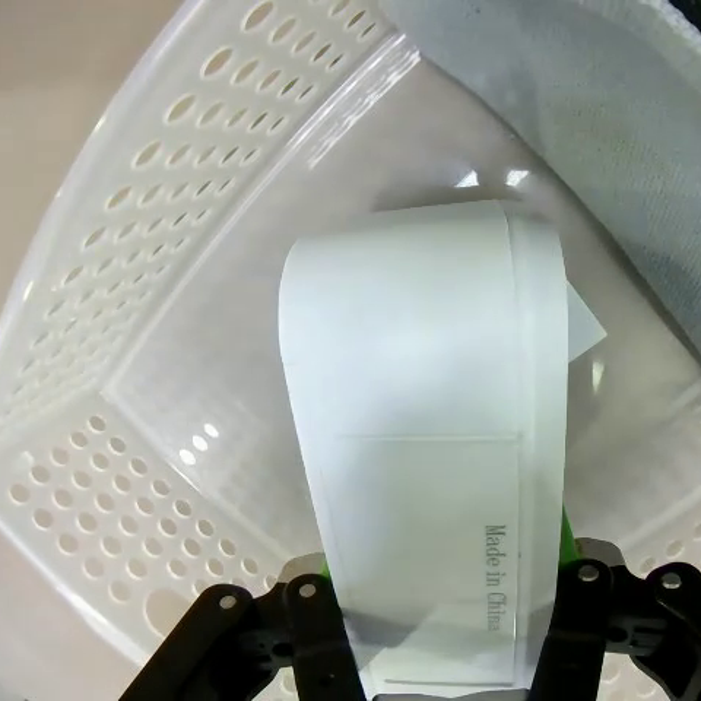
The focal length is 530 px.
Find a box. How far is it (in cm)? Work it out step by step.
Pixel: (425, 440)
Opposite edges: (304, 466), (565, 438)
Span in the image = sqrt((565 - 304)**2 + (466 - 438)**2) = 262 px
Actual span ~ 4.5 cm
Distance = focal length * actual span / span in the image = 530 * 4.5 / 262 = 9.1 cm
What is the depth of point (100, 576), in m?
0.15
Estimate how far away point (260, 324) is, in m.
0.17
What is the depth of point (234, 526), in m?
0.20
